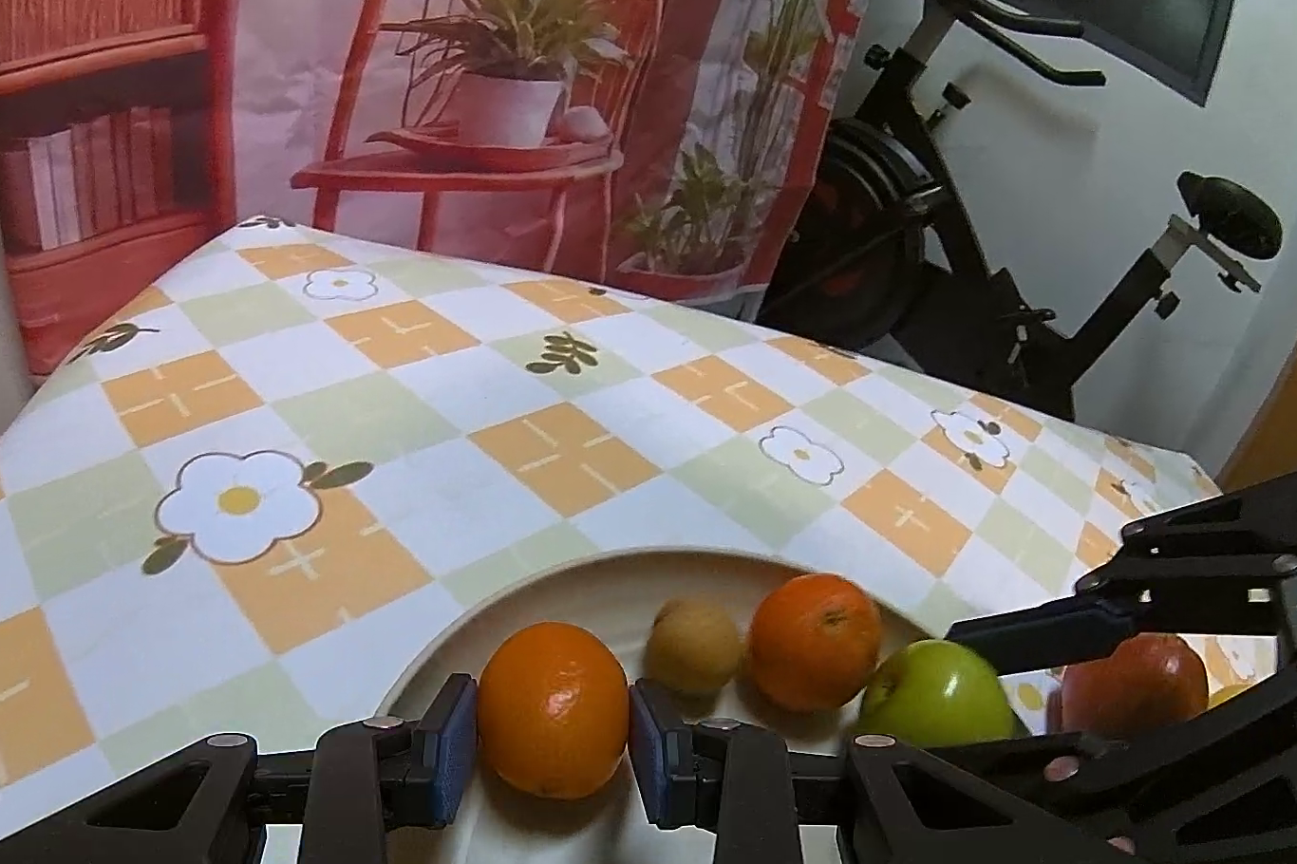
In which direction, leftward or rightward from the camera, would a sideways sweep of the small yellow fruit seen at <692, 652> bring it into contact with the green apple seen at <934, 695>? rightward
Panning a tight window horizontally from the red apple seen at <1098, 704> toward the small yellow fruit seen at <692, 652>: is that a pan to the left or right? left
Would cropping away the left half of this picture keep the red apple seen at <1098, 704> in view? yes
Is the horizontal gap from the green apple seen at <934, 695> to the left edge bigger than half the image width? yes
